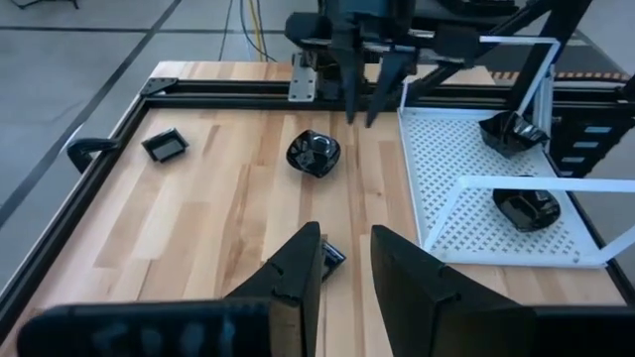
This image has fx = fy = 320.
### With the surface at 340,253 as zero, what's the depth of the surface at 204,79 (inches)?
10.5 in

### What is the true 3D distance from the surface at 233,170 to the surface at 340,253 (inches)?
9.1 in

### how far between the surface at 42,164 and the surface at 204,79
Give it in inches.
65.9 in

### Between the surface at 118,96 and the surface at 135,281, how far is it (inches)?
86.7 in

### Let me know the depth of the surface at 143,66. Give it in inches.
94.6 in

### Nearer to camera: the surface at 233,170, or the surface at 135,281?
The surface at 135,281

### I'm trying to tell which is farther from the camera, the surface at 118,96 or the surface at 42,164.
The surface at 118,96

